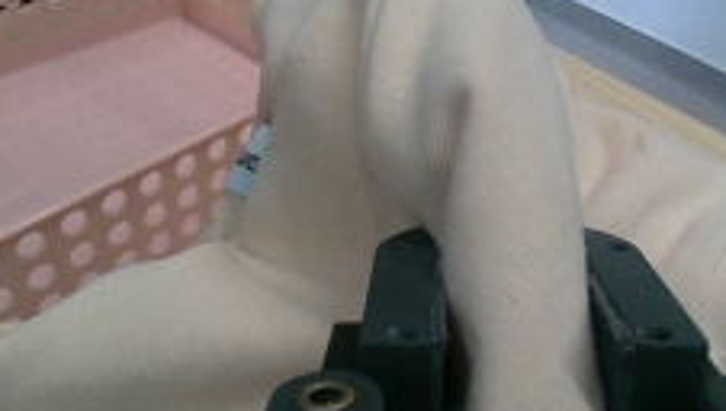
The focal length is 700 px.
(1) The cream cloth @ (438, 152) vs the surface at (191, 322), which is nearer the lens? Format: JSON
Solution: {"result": "cream cloth @ (438, 152)"}
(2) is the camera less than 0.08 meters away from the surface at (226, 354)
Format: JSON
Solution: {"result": false}
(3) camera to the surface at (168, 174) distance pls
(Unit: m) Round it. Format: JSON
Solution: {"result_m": 0.26}
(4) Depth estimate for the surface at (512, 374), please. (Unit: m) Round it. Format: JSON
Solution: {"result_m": 0.08}
